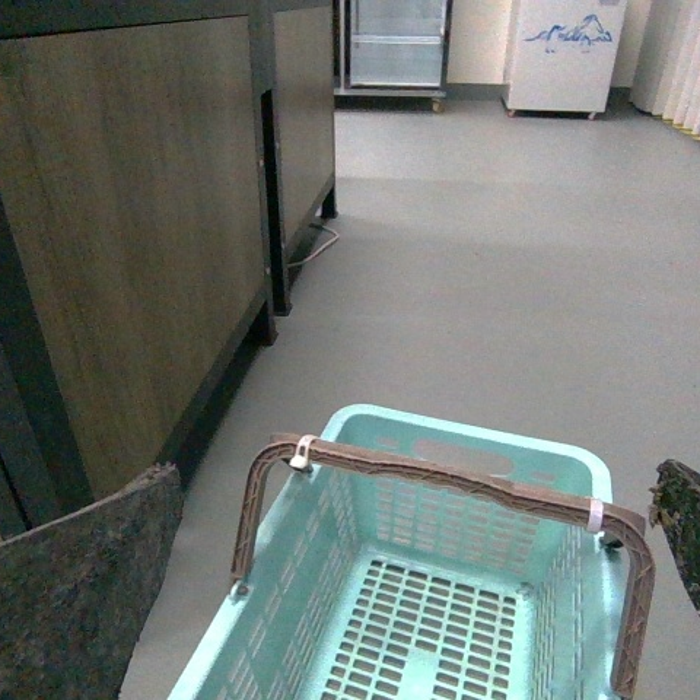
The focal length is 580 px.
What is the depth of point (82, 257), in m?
0.514
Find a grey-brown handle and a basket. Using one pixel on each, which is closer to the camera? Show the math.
Grey-brown handle: at (549, 503), depth ≈ 38.2 cm
Basket: at (397, 582), depth ≈ 67.1 cm
Comparison: 38.2 < 67.1
Closer to the camera: grey-brown handle
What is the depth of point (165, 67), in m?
0.653
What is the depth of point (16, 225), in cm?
43.2
